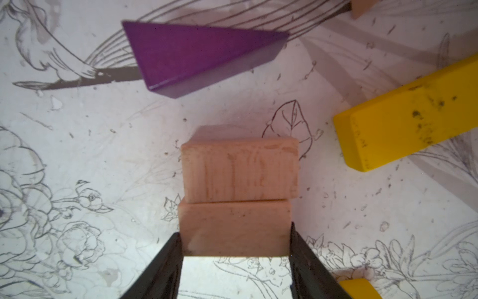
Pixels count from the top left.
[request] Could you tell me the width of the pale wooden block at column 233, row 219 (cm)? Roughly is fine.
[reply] 3 cm
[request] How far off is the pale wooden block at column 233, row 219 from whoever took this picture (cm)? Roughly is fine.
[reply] 9 cm
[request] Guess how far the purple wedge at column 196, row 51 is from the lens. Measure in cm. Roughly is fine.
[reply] 6 cm
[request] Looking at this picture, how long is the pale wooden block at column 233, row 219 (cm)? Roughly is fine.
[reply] 6 cm
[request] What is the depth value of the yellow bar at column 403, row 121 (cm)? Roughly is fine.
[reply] 8 cm
